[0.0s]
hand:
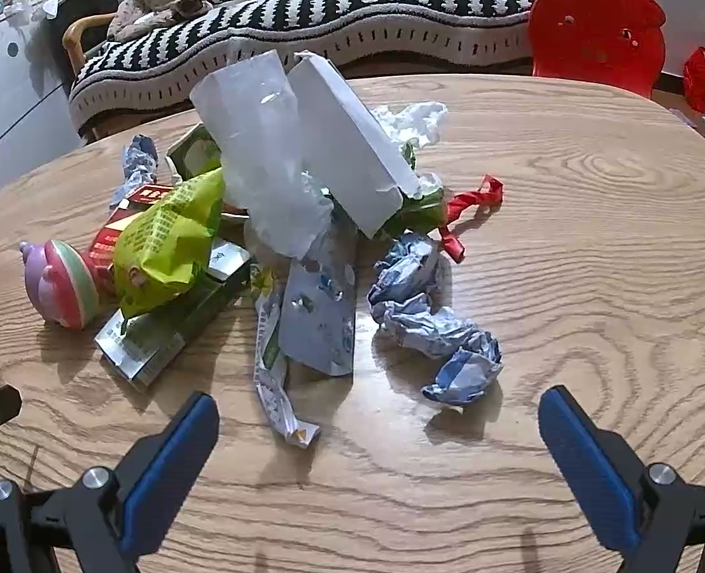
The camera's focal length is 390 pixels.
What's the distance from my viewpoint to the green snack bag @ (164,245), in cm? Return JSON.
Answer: {"result_cm": 16.7}
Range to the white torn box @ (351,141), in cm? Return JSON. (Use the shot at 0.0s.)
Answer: {"result_cm": 18.1}
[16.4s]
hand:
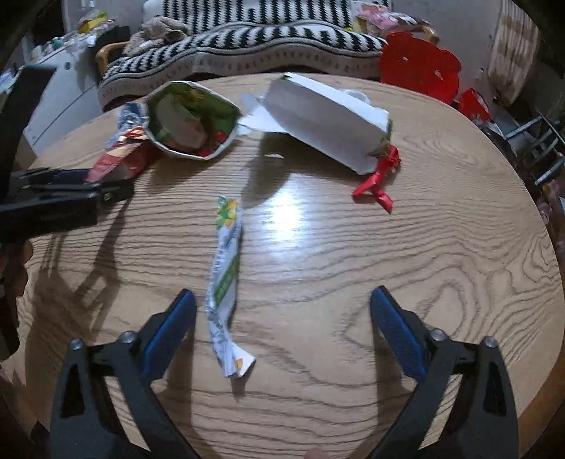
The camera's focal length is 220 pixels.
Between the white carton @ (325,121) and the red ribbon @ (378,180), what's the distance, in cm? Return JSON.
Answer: {"result_cm": 5.9}
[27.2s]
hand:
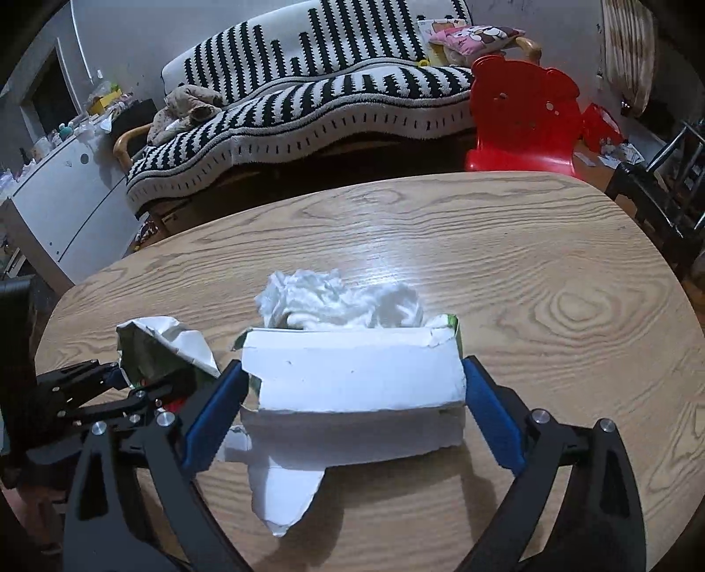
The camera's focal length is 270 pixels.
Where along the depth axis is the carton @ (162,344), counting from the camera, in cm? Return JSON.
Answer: {"result_cm": 13.9}
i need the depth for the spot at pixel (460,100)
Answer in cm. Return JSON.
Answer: {"result_cm": 59.5}
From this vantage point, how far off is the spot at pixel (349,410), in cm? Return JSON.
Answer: {"result_cm": 9.7}
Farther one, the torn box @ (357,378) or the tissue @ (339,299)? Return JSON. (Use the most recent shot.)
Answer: {"result": "tissue"}
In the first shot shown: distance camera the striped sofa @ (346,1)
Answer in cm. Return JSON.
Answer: {"result_cm": 76.0}
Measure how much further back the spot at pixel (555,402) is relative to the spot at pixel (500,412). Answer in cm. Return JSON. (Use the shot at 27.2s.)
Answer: {"result_cm": 5.2}
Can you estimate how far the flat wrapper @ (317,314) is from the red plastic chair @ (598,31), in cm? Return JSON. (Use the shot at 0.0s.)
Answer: {"result_cm": 92.2}
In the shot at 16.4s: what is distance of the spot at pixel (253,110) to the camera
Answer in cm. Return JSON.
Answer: {"result_cm": 15.4}
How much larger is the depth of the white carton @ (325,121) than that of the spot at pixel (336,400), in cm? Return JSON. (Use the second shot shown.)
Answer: {"result_cm": 6.2}
